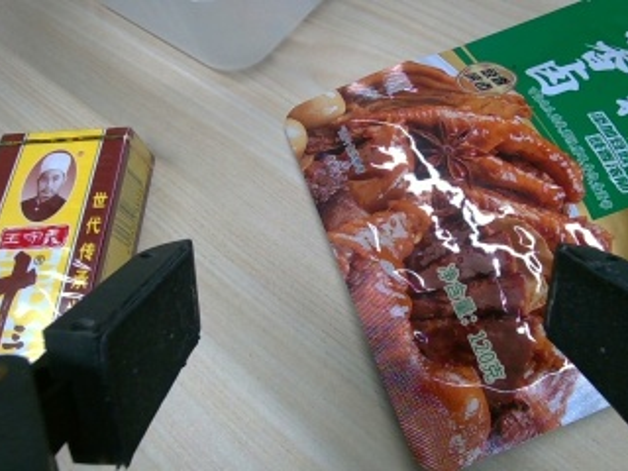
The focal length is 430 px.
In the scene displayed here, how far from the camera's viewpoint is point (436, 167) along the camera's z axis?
0.171 metres

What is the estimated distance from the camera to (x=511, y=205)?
0.160 meters

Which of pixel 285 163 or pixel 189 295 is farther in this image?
pixel 285 163

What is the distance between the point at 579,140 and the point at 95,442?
187 millimetres

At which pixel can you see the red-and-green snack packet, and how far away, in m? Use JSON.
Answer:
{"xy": [499, 197], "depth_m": 0.162}

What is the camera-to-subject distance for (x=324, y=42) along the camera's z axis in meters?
0.221

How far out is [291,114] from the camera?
201 mm

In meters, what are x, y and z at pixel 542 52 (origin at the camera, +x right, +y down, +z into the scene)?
(0.106, -0.085, 0.192)

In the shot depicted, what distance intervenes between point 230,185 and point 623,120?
169mm

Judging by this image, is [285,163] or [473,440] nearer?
[473,440]

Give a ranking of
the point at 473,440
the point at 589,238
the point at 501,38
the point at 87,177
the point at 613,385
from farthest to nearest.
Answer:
the point at 501,38
the point at 87,177
the point at 589,238
the point at 473,440
the point at 613,385

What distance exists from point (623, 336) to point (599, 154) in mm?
122

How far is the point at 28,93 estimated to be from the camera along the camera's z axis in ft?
0.767

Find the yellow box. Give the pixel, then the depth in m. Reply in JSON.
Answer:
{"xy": [26, 244], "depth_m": 0.167}

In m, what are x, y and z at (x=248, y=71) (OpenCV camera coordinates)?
(-0.033, -0.084, 0.219)

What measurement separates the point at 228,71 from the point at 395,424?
18.2 cm

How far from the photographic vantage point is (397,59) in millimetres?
210

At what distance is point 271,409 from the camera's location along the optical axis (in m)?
0.153

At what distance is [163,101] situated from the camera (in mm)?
219
